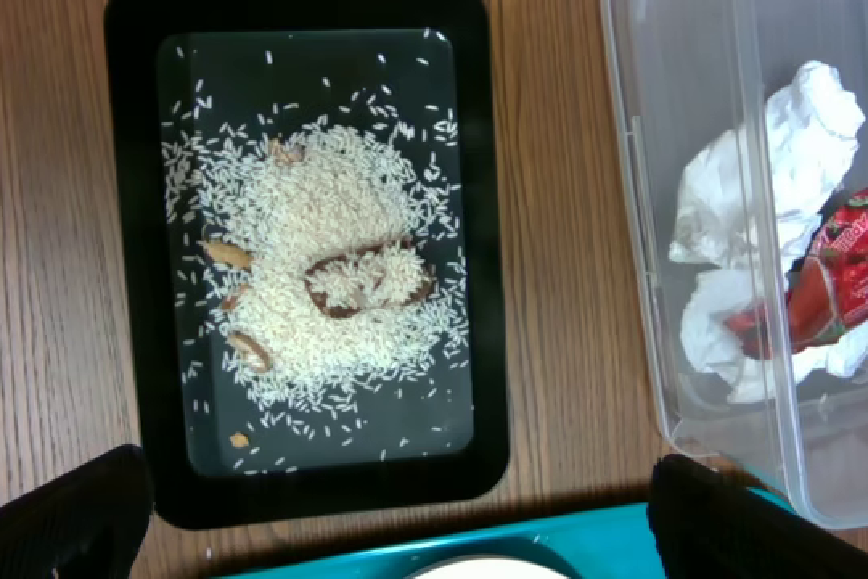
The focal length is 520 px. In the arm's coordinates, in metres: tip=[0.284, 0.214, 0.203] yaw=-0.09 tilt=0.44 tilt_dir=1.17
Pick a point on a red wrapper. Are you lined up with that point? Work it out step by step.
Red wrapper: at (860, 259)
Spot straight below the gripper: (349, 337)
Offset right in the picture ≈ 0.297 m
Offset up in the picture ≈ 0.049 m
Picture right, in the arm's axes = (cos(yaw), sin(yaw)) = (cos(-0.09), sin(-0.09)) = (0.996, -0.090)
Picture up, in the arm's axes = (-sin(yaw), cos(yaw)) = (0.090, 0.996)
Move = offset right × picture right + offset up × picture up = 0.297 × (0.996, -0.090) + 0.049 × (0.090, 0.996) = (0.300, 0.022) m
Target = tip + move = (0.284, 0.214) + (0.300, 0.022) = (0.584, 0.236) m
Length of the move = √(0.300² + 0.022²) = 0.301 m
Lined up (within 0.02 m)? 0.301 ≥ 0.02, so no
